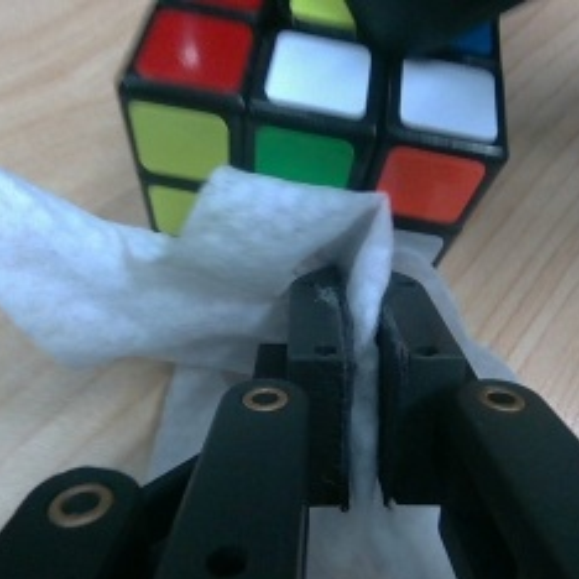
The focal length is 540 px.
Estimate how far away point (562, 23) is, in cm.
18.4
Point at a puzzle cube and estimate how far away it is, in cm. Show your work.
Pixel: (310, 117)
Edge pixels: (127, 131), (506, 131)
Span in pixels = 506 - 127 = 379 px
Real span ~ 5.7 cm
Depth = focal length * real span / span in pixels = 540 * 5.7 / 379 = 8.1 cm
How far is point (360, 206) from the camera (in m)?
0.080
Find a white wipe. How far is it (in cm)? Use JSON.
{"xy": [134, 280], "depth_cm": 9.7}
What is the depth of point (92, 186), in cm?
13.2
